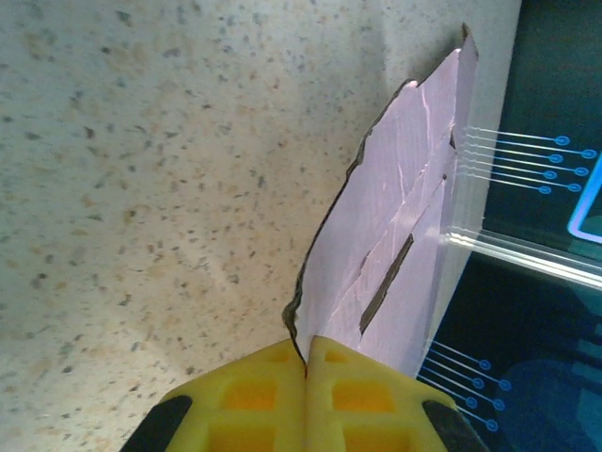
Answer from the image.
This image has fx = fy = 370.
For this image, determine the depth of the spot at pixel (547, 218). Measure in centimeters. 68.2
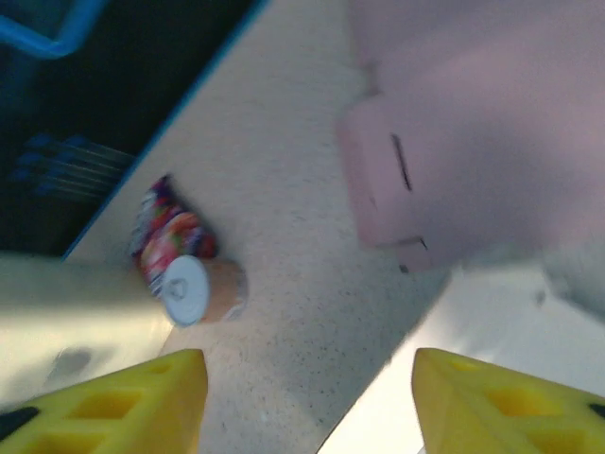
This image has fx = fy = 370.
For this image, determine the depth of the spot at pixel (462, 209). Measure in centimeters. 28.8
